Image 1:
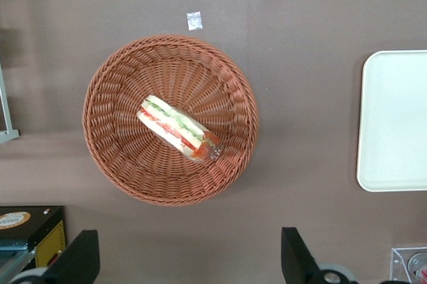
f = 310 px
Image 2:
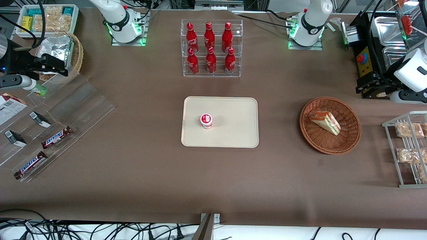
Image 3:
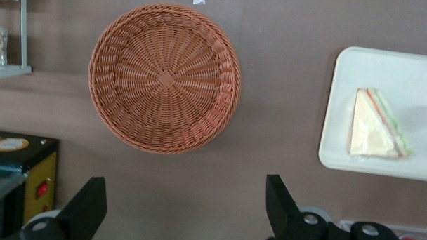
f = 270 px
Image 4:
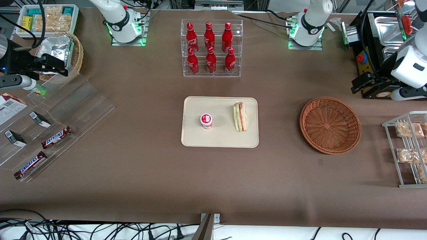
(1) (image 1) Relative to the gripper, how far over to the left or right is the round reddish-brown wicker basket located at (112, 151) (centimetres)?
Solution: 16.3 cm left.
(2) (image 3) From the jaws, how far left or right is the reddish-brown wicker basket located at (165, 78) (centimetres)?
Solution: 6.7 cm left.
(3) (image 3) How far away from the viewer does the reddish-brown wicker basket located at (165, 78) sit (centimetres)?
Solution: 56.7 cm.
